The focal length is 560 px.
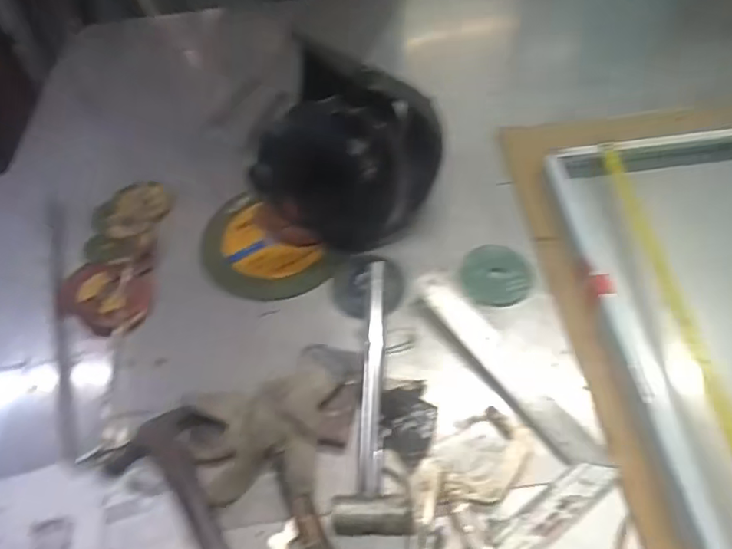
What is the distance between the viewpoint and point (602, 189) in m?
0.776

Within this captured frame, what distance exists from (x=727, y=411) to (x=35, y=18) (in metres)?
1.604

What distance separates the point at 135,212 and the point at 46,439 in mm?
323

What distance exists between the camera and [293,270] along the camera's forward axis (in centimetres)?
74.5

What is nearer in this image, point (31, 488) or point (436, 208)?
point (31, 488)

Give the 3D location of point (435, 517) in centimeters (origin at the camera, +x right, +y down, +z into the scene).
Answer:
(6.7, 23.6, 54.9)

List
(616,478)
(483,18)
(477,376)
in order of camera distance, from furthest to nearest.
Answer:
(483,18) > (477,376) > (616,478)

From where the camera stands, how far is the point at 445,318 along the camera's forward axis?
66.1cm

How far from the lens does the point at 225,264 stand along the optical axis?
751 millimetres

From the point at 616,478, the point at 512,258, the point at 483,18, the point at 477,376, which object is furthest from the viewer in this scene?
the point at 483,18

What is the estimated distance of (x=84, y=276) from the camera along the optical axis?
736mm

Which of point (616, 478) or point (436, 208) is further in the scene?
point (436, 208)

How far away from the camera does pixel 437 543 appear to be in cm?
53.3

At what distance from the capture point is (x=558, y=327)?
2.214 ft

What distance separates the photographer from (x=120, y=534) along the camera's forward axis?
56.5 cm

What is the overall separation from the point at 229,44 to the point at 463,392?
116.1 cm

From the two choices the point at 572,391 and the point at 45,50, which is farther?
the point at 45,50

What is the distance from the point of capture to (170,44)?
138.8 cm

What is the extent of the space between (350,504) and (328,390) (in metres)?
0.122

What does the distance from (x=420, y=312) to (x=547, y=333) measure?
0.151m

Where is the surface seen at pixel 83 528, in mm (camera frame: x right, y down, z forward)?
(-284, 256, 567)

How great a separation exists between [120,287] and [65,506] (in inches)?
10.37

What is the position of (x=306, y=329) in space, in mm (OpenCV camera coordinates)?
(-73, 68, 695)
